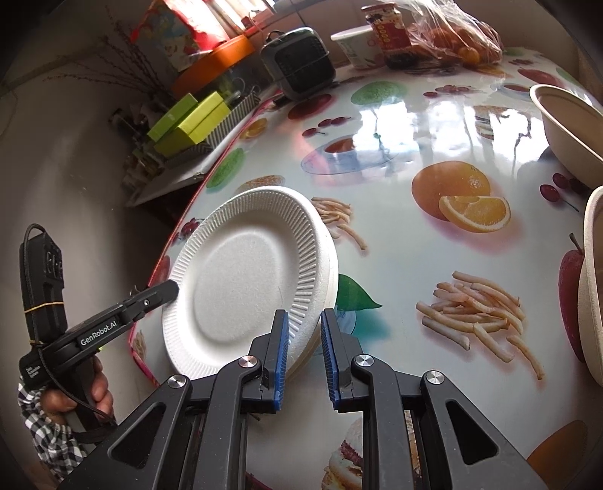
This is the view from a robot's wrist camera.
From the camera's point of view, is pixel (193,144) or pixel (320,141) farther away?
pixel (193,144)
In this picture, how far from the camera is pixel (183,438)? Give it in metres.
0.049 meters
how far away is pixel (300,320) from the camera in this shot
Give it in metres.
0.129 meters
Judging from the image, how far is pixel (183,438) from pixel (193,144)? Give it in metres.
0.595 meters
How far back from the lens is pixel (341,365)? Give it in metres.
0.076 meters
